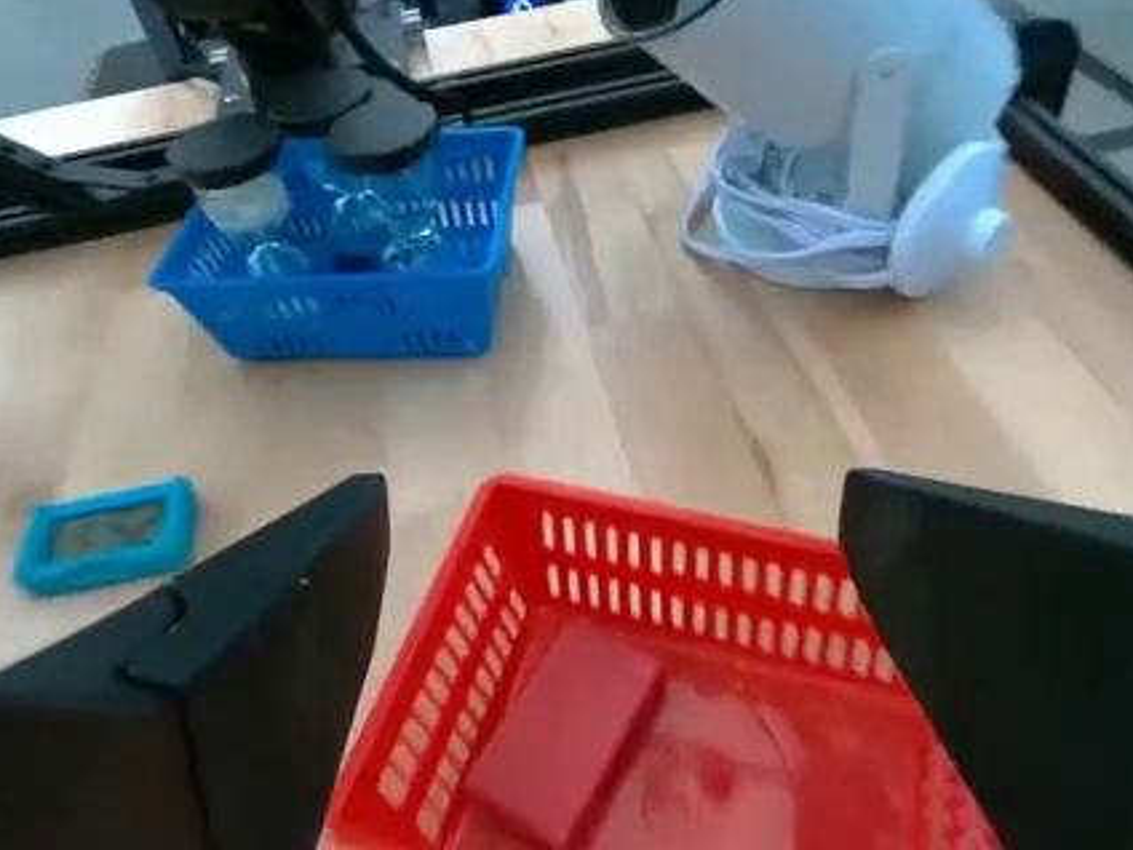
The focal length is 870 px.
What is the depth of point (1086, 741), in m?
0.067
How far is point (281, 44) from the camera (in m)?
0.392
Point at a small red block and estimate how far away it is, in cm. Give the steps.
Location: (586, 698)
Edges: (514, 701), (615, 762)
Size in the image = sqrt((615 - 514)^2 + (762 - 701)^2) = 118 px
True size: about 3.4 cm
Depth = focal length * true size / size in the image = 870 * 3.4 / 118 = 25.1 cm
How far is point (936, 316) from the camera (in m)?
0.375
